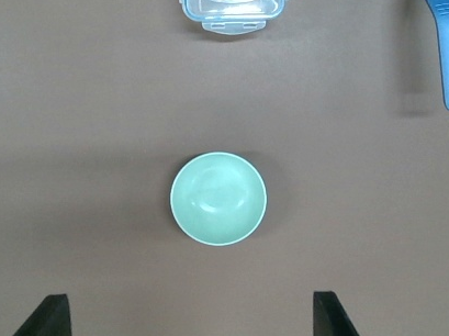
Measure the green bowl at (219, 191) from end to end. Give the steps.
True size ~ 13.8 cm
Edge pixels: (170, 198), (266, 198)
Apparent size = 266 - 170 = 96 px
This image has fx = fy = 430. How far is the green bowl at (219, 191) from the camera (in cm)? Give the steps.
Distance from the camera = focal length * true size / apparent size = 430 * 13.8 / 96 = 61.8 cm
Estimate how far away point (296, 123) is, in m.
0.634
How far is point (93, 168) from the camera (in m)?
0.645
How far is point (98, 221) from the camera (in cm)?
65.5
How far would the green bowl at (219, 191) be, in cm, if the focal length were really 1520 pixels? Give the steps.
Distance from the camera = focal length * true size / apparent size = 1520 * 13.8 / 96 = 218.5 cm
